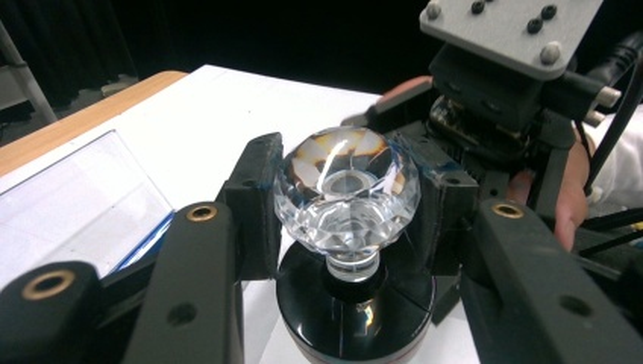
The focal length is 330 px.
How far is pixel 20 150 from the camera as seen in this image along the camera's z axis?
0.410m

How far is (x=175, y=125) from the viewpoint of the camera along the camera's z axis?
44.0 cm

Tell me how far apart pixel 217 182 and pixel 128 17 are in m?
1.242

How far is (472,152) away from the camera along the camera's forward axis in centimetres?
15.7

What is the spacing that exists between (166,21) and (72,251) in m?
1.147

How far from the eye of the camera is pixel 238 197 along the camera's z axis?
0.081 metres

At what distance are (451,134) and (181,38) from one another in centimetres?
128.1

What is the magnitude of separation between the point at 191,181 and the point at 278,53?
0.744 m

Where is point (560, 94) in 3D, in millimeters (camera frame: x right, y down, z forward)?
(97, -36, 133)

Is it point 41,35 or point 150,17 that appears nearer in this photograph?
point 150,17

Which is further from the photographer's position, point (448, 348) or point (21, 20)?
point (21, 20)

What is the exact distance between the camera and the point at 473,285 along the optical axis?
7.8 centimetres

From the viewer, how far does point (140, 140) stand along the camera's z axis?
40.7 cm

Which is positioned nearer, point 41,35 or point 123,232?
point 123,232

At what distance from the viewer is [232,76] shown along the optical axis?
57.2 centimetres

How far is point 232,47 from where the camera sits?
3.524ft

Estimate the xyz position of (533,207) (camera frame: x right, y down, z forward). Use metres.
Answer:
(0.086, 0.010, 0.133)

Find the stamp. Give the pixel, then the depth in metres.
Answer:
[348,228], 0.084 metres
